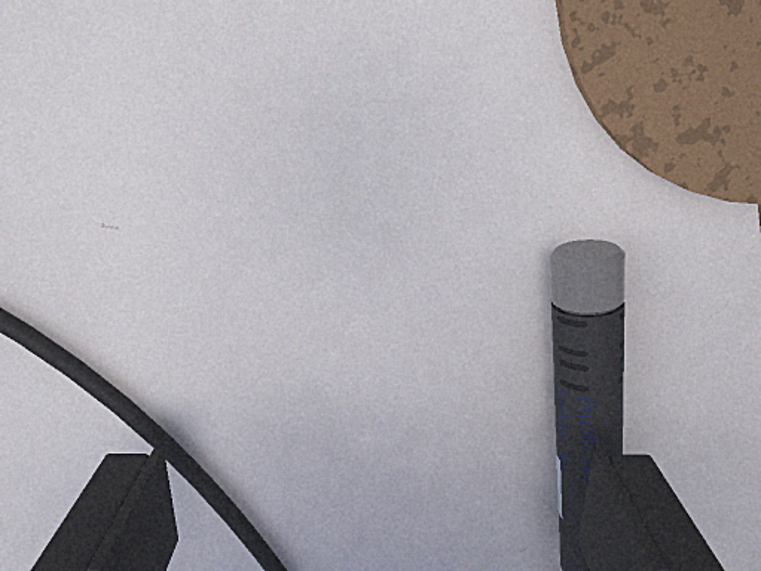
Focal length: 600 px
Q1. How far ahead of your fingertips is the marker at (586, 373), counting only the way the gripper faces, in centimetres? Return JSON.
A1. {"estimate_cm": 1.3}

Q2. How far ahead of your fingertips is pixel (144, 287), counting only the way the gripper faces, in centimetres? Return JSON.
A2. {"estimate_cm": 2.6}

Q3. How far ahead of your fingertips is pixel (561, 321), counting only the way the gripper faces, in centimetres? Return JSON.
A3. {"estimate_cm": 1.7}

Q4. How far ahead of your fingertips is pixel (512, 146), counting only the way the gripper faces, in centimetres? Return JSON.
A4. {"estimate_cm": 2.8}

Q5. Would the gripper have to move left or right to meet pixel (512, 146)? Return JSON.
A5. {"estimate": "right"}

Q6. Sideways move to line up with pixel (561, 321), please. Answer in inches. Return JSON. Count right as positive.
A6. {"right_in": 1.5}

